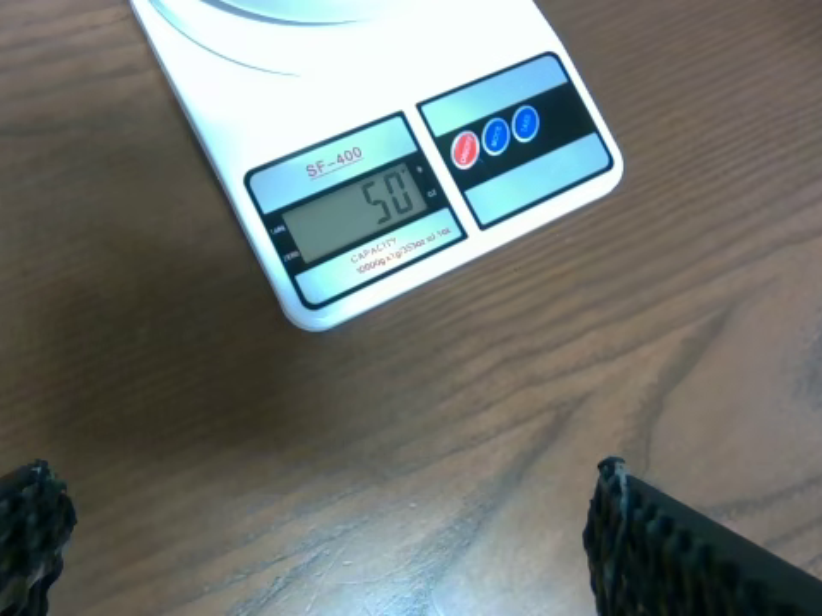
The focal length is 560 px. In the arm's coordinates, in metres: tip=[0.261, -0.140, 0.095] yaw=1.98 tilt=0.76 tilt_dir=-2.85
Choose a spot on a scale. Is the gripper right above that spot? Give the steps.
Scale: pixel (394, 118)
Spot straight below the gripper: (298, 493)
Offset right in the image ~ 0.032 m
Offset up in the image ~ 0.136 m
Image right, in the arm's axes = (cos(yaw), sin(yaw)) = (cos(1.98), sin(1.98)) = (-0.398, 0.917)
Image up, in the arm's axes = (-sin(yaw), cos(yaw)) = (-0.917, -0.398)
Move = offset right * image right + offset up * image up = 0.032 * (-0.398, 0.917) + 0.136 * (-0.917, -0.398) = (-0.137, -0.025) m
New position = tip + move = (0.261, -0.140) + (-0.137, -0.025) = (0.124, -0.165) m
Distance to move = sqrt((-0.137)**2 + (-0.025)**2) = 0.139 m
Lined up (within 0.02 m)? 0.139 >= 0.02, so no
